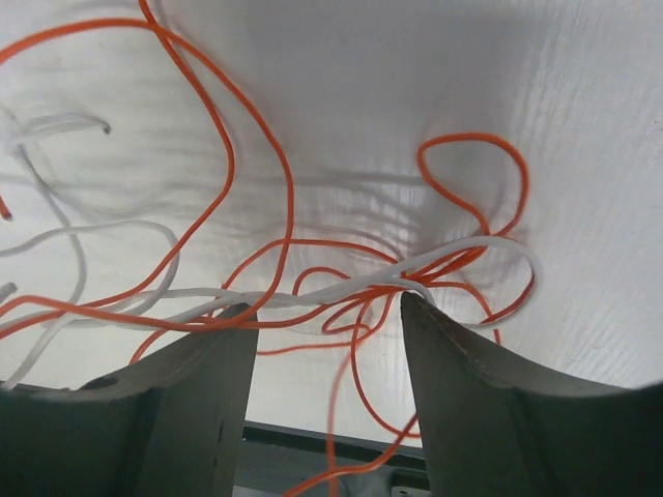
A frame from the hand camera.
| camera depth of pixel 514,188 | 0.12 m |
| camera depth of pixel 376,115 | 0.11 m |
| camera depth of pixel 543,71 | 0.09 m |
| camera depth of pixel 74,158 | 0.14 m |
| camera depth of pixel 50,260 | 0.19 m |
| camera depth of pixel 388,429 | 0.25 m |
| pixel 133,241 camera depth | 0.17 m |
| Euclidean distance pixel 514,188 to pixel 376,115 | 0.05 m |
